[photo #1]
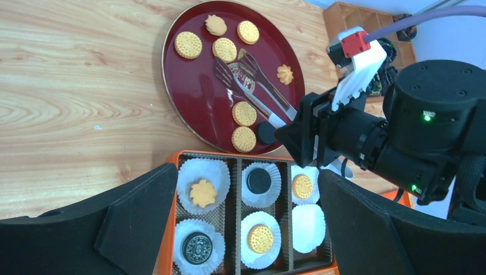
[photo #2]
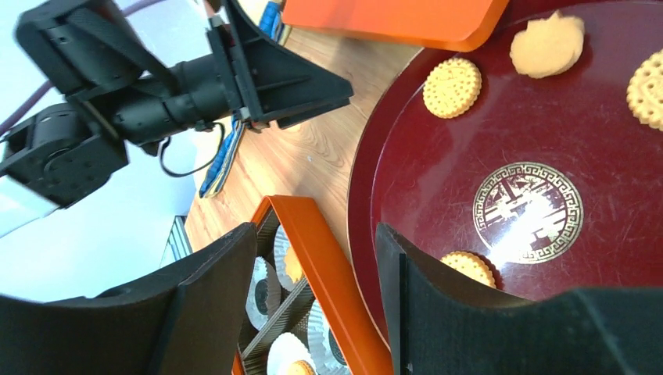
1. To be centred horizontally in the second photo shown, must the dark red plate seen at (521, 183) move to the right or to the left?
left
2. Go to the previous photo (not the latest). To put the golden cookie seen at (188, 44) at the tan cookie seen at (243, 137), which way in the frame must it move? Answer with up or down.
down
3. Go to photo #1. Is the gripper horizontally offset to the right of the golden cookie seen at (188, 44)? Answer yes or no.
yes
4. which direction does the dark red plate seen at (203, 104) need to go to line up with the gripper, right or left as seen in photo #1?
right
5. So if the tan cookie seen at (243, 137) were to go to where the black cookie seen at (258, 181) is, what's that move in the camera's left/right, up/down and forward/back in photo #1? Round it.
1 in to the right, 3 in down and 0 in back
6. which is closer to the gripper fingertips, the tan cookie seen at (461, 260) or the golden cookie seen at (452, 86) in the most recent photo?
the tan cookie
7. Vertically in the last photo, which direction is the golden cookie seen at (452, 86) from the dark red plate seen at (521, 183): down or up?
up
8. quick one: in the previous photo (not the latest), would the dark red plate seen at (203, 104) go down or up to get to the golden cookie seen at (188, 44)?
up
